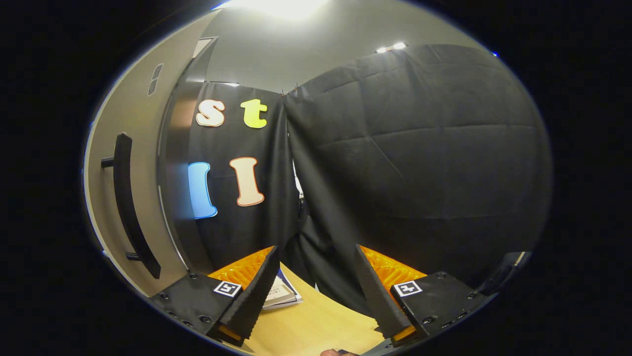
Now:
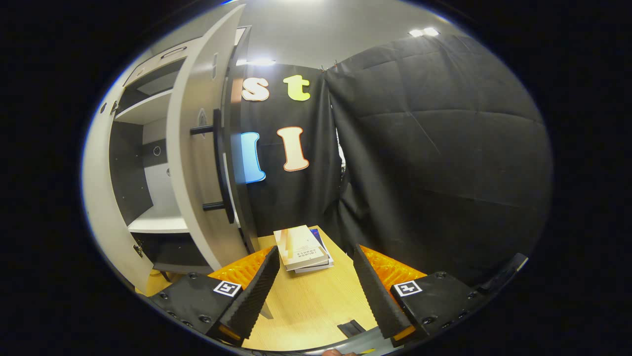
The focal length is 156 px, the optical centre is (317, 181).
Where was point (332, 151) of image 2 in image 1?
[288, 183]
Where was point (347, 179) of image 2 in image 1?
[306, 212]
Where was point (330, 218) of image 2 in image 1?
[292, 253]
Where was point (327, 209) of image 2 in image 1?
[287, 244]
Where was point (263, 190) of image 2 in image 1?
[215, 226]
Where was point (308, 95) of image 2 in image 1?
[264, 121]
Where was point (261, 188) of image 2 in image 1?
[213, 224]
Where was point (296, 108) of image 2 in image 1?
[251, 136]
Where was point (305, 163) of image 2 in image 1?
[260, 197]
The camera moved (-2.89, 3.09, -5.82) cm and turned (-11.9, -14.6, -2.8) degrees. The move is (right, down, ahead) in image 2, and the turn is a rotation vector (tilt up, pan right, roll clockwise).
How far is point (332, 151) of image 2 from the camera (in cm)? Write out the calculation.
In image 1: (288, 183)
Lens distortion: small
Without the rotation = (288, 183) rotated by (11.9, 14.6, 2.8) degrees = (329, 150)
Parallax in x = 329 − 332 = -3 px, too small to triangulate
Depth ≈ 102.4 cm
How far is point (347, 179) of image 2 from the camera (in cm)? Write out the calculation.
In image 1: (306, 212)
Lens distortion: small
Without the rotation = (306, 212) rotated by (11.9, 14.6, 2.8) degrees = (345, 180)
Parallax in x = 345 − 347 = -2 px, too small to triangulate
Depth ≈ 105.6 cm
